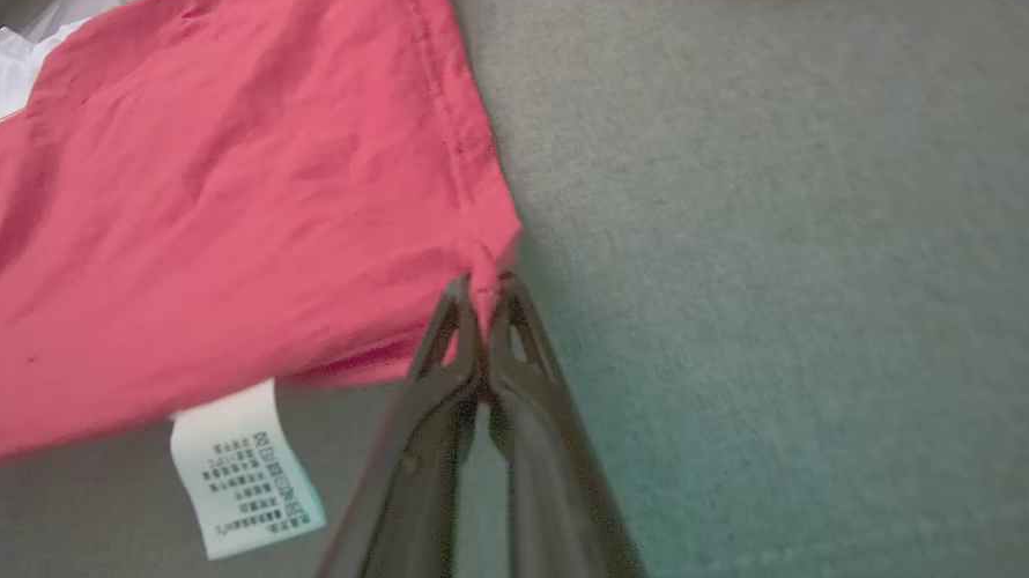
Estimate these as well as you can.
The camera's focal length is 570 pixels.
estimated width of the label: 2 cm
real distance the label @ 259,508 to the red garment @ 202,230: 13 cm
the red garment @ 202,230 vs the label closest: The label
